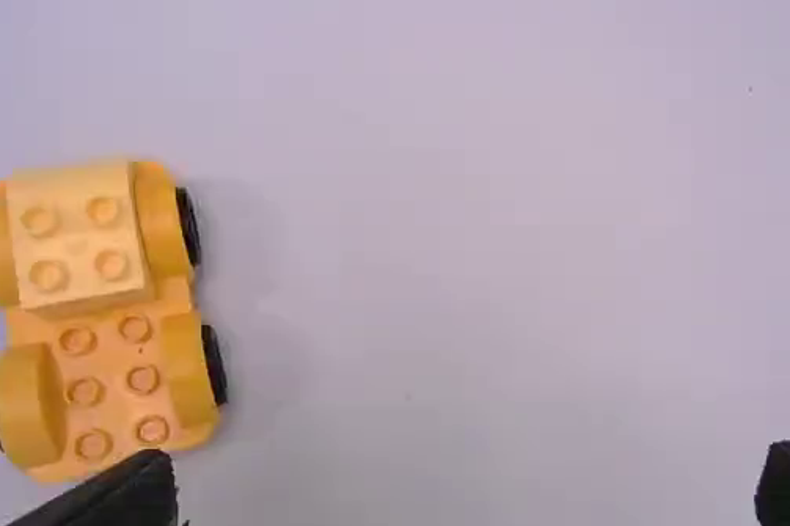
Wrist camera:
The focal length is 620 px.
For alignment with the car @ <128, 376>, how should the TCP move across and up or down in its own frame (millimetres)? The gripper should go 104 mm to the left and 41 mm down.
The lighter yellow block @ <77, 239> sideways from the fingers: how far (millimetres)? Estimate: 114 mm to the left.
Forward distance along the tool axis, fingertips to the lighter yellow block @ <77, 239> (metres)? Estimated 0.090 m.
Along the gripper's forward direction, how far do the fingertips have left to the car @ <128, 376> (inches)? Around 3.2 in to go.
